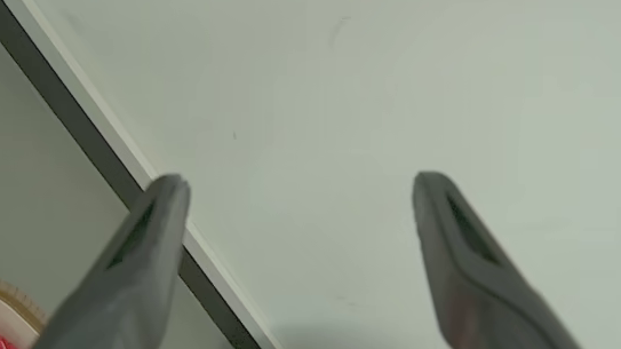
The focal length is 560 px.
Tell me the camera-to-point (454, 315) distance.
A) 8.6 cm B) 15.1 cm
A)

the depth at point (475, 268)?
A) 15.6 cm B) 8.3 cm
B)

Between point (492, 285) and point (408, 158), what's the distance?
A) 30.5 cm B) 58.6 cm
B)

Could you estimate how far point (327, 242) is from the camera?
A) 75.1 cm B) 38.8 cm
A)

